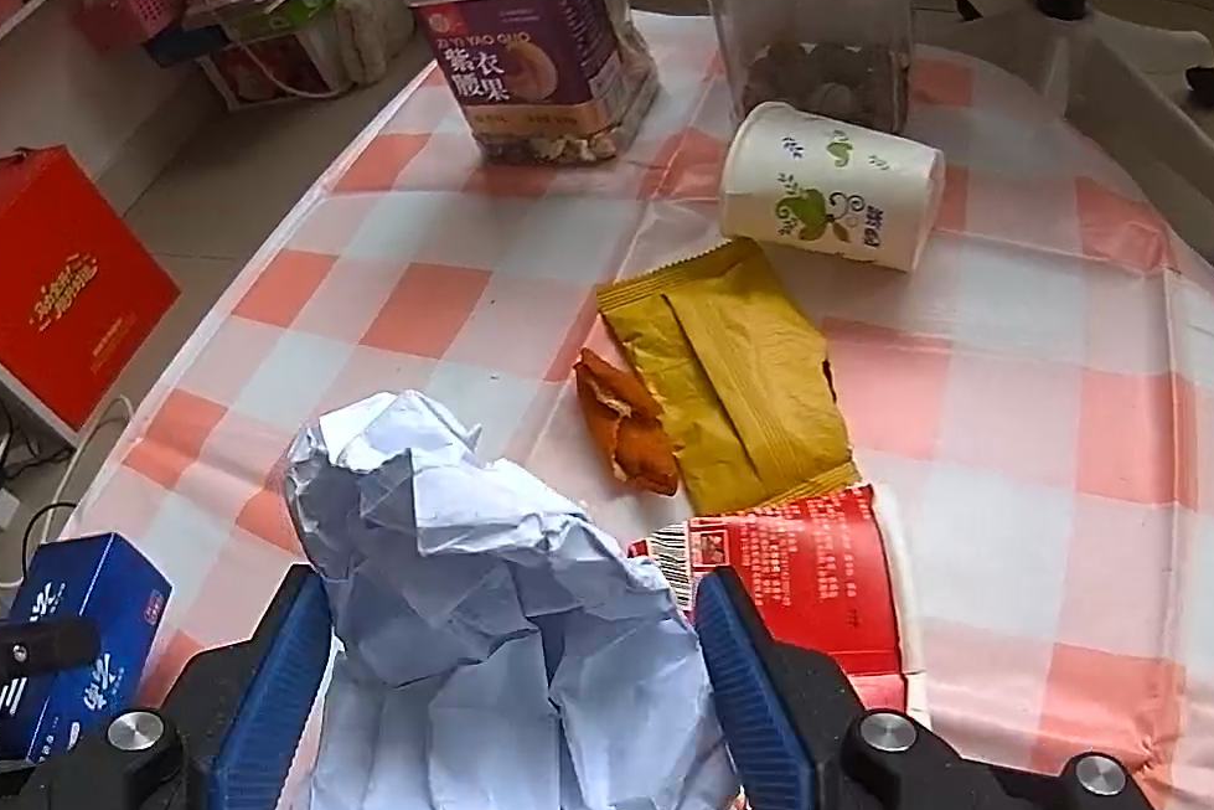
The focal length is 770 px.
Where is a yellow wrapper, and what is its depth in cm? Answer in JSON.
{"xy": [734, 365], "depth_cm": 28.0}
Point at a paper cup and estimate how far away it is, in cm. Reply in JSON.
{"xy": [802, 180], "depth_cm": 27.5}
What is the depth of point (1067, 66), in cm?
51.2
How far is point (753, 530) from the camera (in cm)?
21.1
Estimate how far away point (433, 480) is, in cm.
10.2
